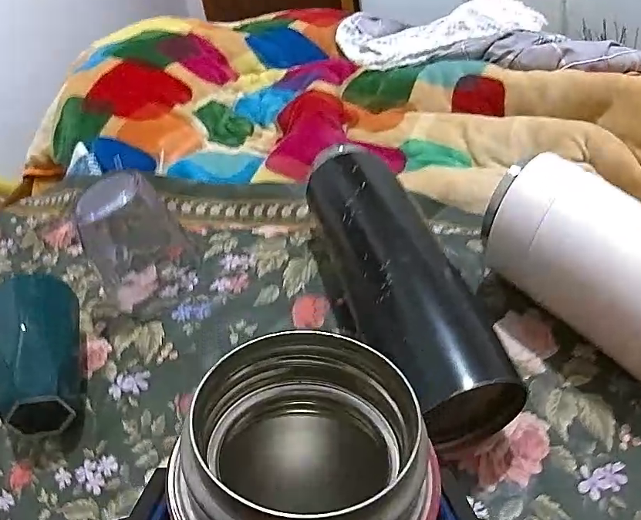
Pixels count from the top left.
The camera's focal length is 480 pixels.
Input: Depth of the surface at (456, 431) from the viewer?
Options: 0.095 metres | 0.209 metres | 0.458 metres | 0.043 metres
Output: 0.209 metres
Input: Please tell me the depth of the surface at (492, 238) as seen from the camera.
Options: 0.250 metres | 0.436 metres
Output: 0.250 metres
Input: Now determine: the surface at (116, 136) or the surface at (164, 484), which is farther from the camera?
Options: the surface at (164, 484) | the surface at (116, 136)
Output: the surface at (116, 136)
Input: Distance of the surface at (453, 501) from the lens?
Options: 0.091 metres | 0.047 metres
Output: 0.091 metres
